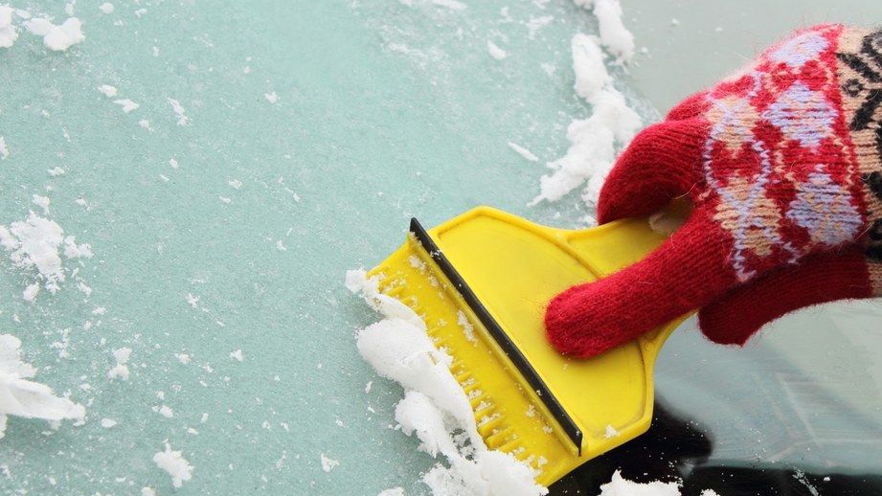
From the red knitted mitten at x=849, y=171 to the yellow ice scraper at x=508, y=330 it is 138 millimetres.
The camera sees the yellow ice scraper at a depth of 586 millimetres.
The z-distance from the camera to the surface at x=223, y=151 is 625 millimetres.
